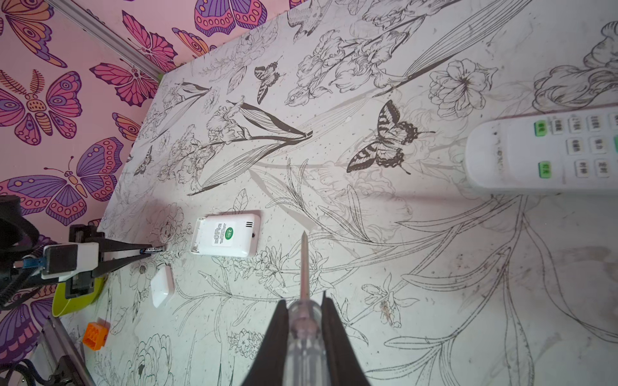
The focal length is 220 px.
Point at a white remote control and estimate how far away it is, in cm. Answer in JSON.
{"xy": [552, 153], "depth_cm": 15.2}
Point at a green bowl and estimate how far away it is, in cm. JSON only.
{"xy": [65, 306], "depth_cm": 42.3}
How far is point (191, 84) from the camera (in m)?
0.579
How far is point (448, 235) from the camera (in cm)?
18.3
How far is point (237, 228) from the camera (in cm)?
29.1
